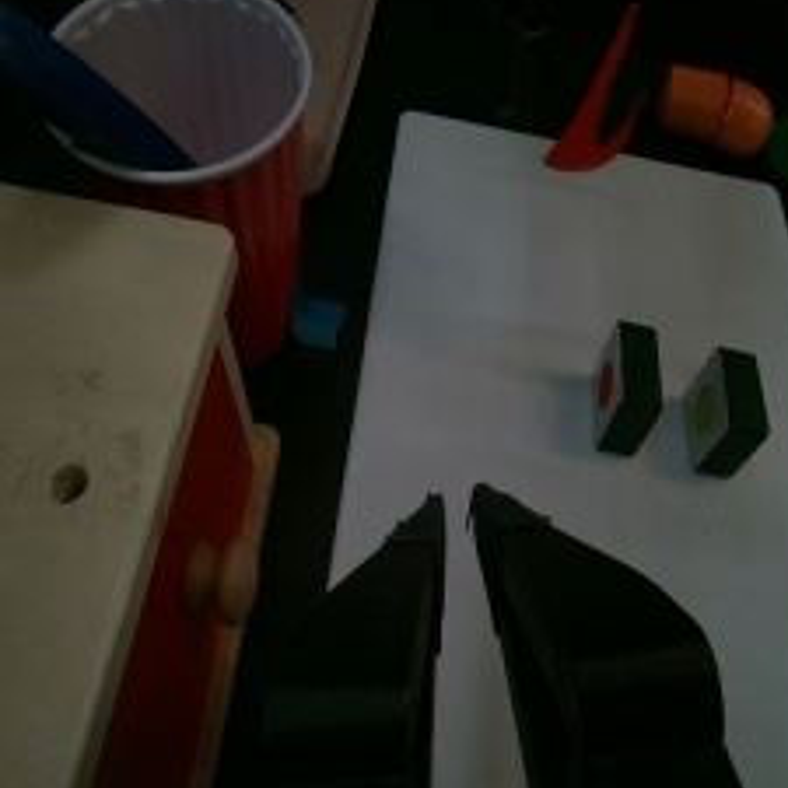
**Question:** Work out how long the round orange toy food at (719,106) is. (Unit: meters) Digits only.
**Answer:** 0.075

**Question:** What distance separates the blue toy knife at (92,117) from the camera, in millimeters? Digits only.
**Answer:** 159

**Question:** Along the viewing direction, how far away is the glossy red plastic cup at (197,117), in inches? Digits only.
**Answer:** 10.0

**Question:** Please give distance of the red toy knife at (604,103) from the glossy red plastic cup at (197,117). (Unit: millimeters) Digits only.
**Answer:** 271

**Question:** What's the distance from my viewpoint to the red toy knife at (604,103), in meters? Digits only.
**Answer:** 0.382

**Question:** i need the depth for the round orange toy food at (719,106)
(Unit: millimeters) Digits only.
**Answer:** 354

